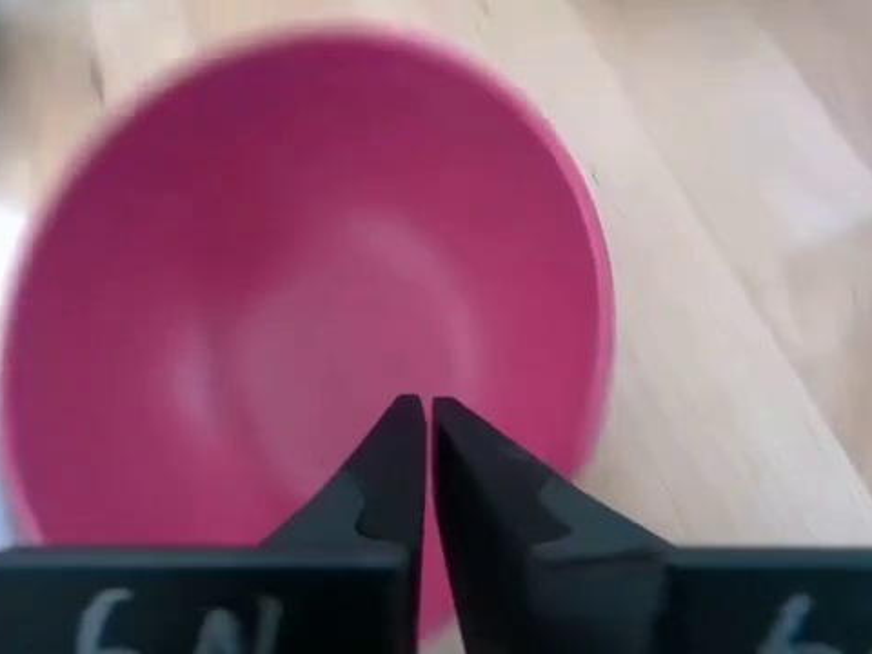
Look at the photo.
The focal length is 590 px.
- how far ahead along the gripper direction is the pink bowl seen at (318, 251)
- 0.101 m
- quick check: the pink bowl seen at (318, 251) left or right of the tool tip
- left
